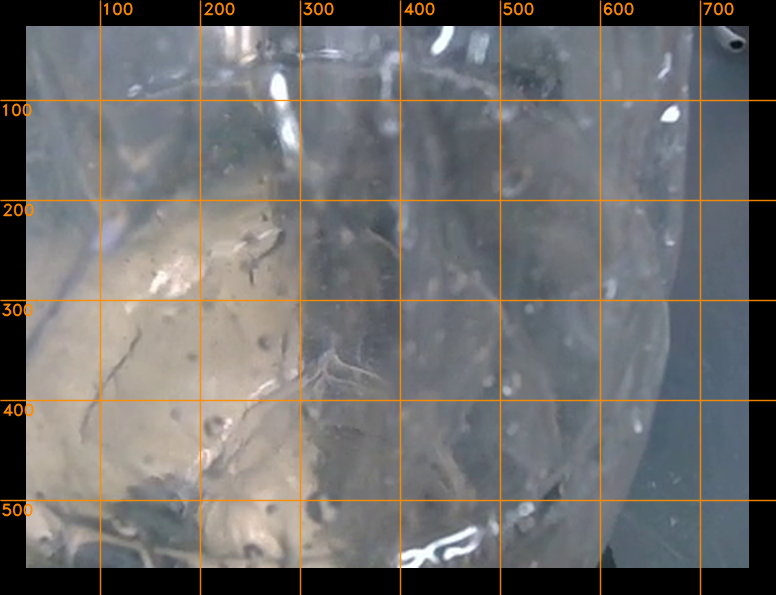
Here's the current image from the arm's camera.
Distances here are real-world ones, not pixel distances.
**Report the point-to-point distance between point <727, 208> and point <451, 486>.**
Somewhere around 0.652 m.

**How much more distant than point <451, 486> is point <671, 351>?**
It's 0.476 m farther away.

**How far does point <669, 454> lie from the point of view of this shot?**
0.491 m.

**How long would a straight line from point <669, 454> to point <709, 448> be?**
roughly 0.033 m

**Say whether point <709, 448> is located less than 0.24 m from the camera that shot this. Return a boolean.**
False

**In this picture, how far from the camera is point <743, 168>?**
Point <743, 168> sits about 0.708 m away.

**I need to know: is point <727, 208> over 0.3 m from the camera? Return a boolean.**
True

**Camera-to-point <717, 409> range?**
The depth is 0.529 m.

